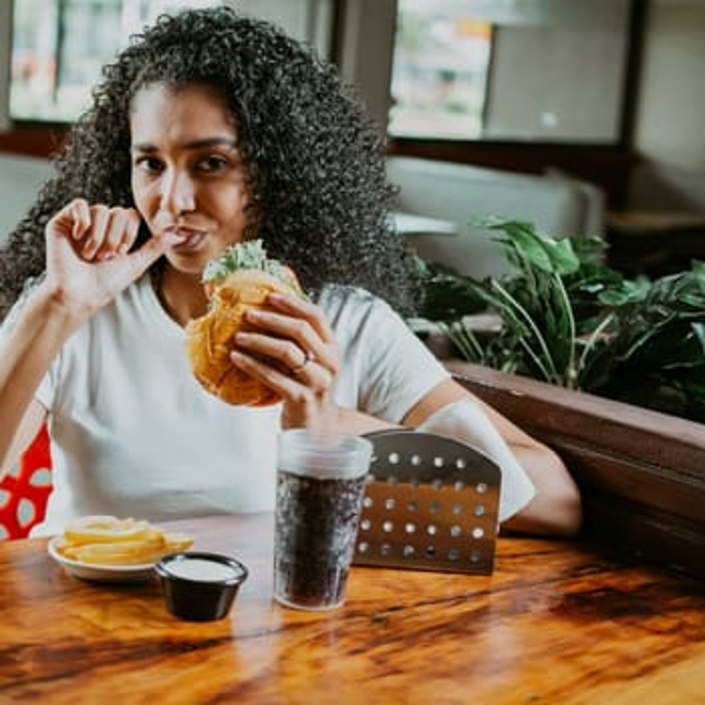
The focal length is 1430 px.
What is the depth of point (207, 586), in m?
1.500
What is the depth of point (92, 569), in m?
1.588
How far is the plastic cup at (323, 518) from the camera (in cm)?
155.4
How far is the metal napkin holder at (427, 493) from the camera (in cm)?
178.4
